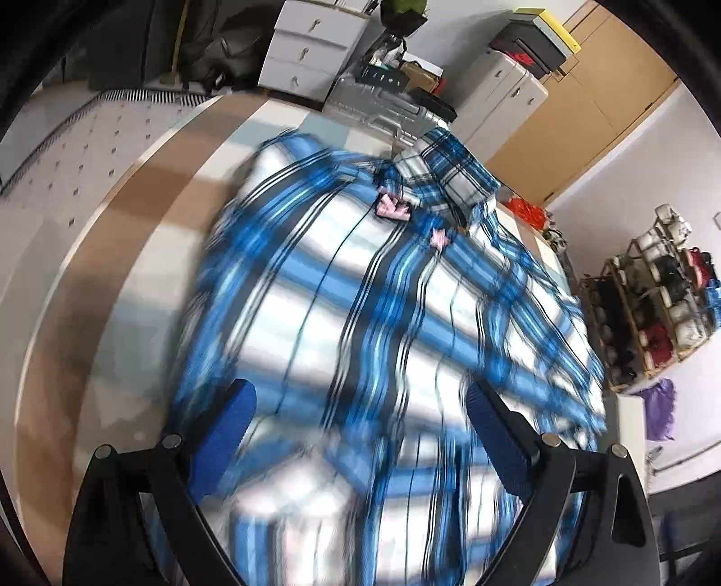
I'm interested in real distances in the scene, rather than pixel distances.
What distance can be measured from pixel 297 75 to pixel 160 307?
124.5 cm

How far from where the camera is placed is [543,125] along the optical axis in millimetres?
1174

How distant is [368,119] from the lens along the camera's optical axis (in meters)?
0.917

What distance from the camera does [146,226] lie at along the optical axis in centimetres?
16.2

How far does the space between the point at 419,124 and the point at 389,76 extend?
0.231m

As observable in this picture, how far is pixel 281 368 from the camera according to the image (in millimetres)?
147

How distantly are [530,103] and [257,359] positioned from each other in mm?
1408

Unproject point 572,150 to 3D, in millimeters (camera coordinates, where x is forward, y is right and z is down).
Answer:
(1243, 1460, -1076)

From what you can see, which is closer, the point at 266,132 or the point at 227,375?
the point at 227,375

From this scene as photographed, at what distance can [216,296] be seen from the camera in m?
0.147

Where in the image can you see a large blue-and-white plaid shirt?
[361,307]

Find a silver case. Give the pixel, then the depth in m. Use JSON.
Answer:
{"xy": [383, 104], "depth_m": 0.841}

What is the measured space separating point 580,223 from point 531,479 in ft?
6.589

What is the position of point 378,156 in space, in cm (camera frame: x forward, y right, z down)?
(29.5, 2.3, -18.0)

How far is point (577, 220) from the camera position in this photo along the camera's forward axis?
137.5cm

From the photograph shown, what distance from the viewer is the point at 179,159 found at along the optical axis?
197 millimetres

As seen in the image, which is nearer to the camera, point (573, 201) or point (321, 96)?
point (321, 96)

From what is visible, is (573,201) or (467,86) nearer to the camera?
(467,86)

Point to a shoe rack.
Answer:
(663, 307)

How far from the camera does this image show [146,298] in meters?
0.146

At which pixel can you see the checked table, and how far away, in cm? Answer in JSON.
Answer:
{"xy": [149, 217], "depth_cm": 16.5}
